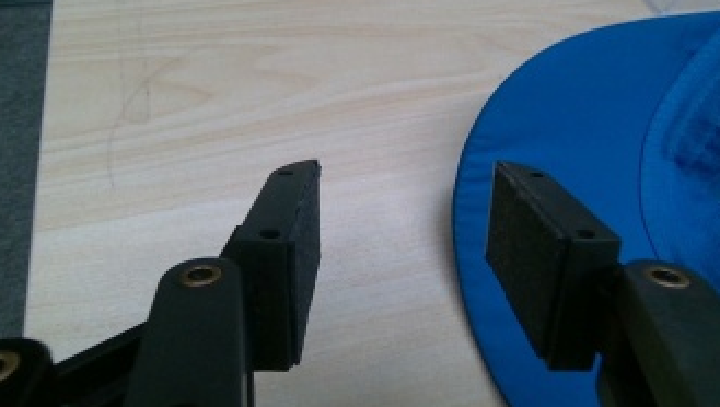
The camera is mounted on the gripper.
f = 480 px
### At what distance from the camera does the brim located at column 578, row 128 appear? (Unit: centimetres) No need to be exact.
about 16 cm

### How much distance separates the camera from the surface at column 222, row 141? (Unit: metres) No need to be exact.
about 0.18 m

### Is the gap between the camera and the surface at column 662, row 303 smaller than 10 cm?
yep

